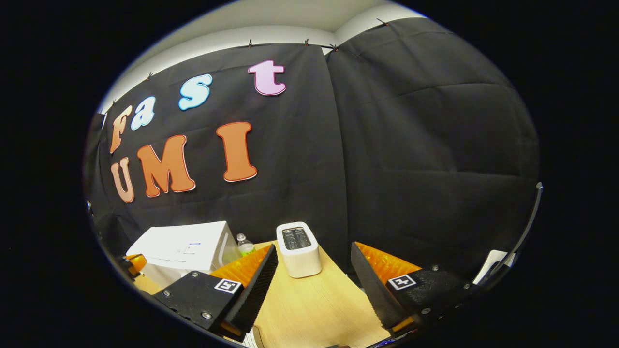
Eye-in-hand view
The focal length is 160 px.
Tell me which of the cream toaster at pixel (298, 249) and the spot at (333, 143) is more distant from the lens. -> The spot at (333, 143).
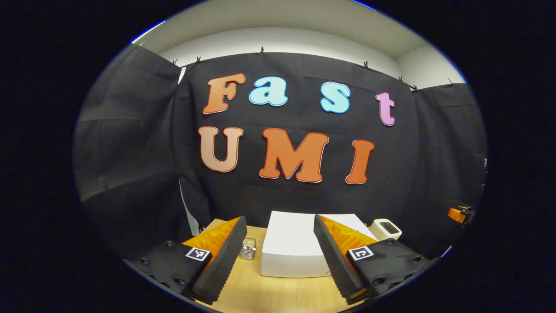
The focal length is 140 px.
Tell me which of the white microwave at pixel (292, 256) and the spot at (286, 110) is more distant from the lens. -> The spot at (286, 110).
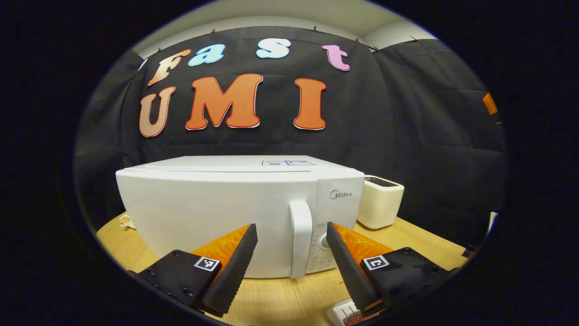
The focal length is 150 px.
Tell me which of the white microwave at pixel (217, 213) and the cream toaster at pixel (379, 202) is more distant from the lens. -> The cream toaster.
